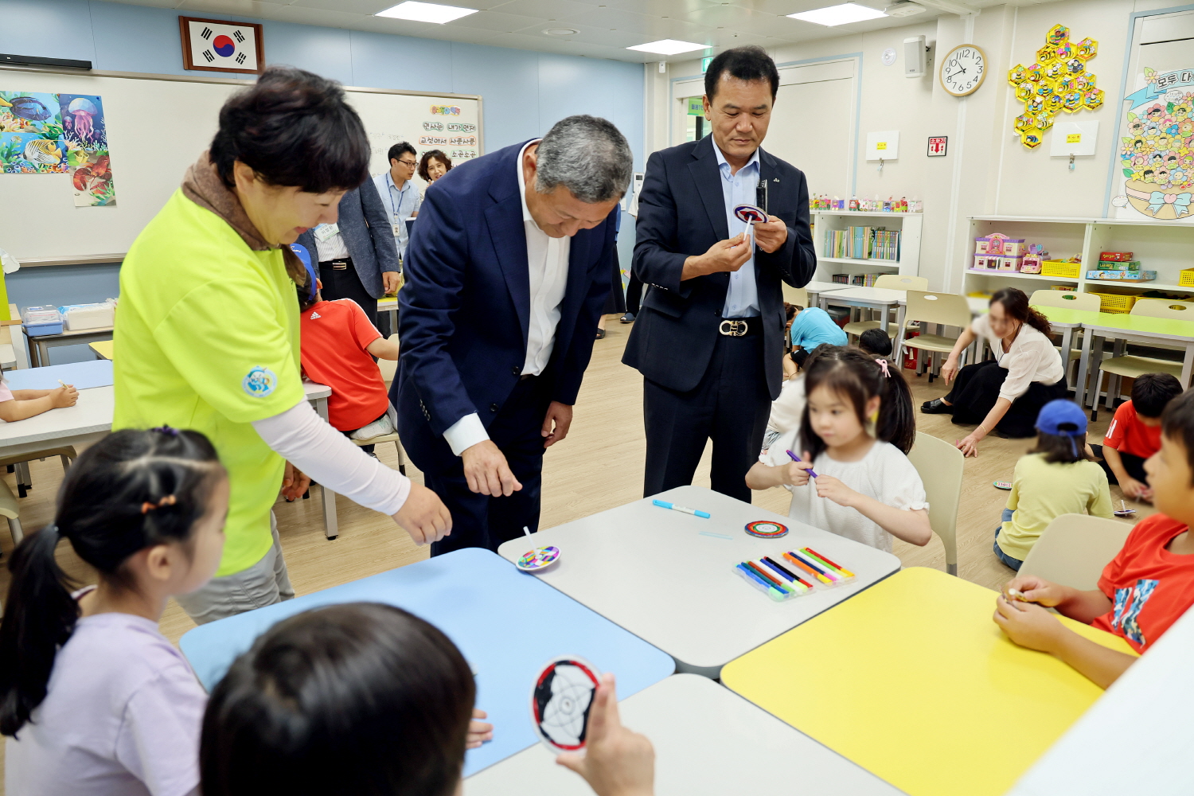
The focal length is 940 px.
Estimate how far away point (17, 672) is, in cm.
120.3
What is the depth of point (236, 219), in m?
1.518
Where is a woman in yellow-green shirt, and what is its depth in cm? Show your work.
Location: (251, 325)
Edge pixels: (246, 91), (255, 606)
Size in pixels = √((255 − 246)² + (606 − 91)²) = 515 px
Actual size ≈ 82.0 cm
Depth = focal length × actual size ÷ size in pixels = 940 × 82.0 ÷ 515 = 149.7 cm
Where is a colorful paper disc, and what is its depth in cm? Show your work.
Location: (563, 702)
Edge pixels: (556, 751), (572, 655)
Size in pixels = √((572 − 556)² + (751 − 655)²) = 97 px
Actual size ≈ 9.9 cm
Depth = focal length × actual size ÷ size in pixels = 940 × 9.9 ÷ 97 = 95.9 cm
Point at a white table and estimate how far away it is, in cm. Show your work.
Location: (692, 573)
Edge pixels: (498, 552), (895, 569)
Size in pixels = √((895 − 498)² + (569 − 552)²) = 397 px
Actual size ≈ 77.8 cm
Depth = focal length × actual size ÷ size in pixels = 940 × 77.8 ÷ 397 = 184.2 cm
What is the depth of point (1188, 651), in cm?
76.2
